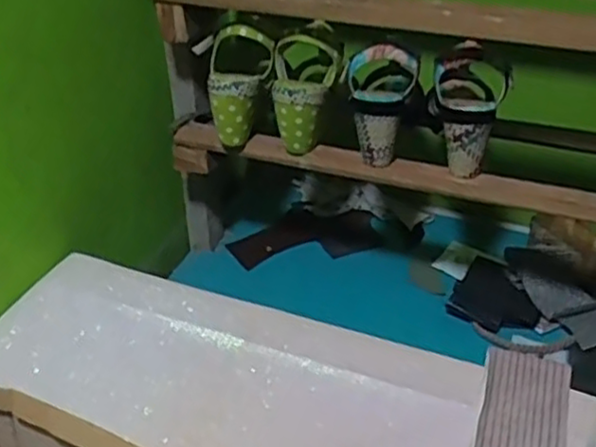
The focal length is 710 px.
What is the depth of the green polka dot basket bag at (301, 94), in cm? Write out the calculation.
Endpoints: (321, 40), (288, 153)
Actual size ≈ 14.0 cm
Size in the image = √((321 - 288)² + (153 - 40)²) = 118 px
Depth = focal length × actual size / size in the image = 710 × 14.0 / 118 = 84.2 cm
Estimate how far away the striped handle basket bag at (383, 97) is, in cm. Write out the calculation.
Endpoints: (399, 45), (364, 162)
Actual size ≈ 14.0 cm
Size in the image = √((399 - 364)² + (162 - 45)²) = 122 px
Depth = focal length × actual size / size in the image = 710 × 14.0 / 122 = 81.5 cm
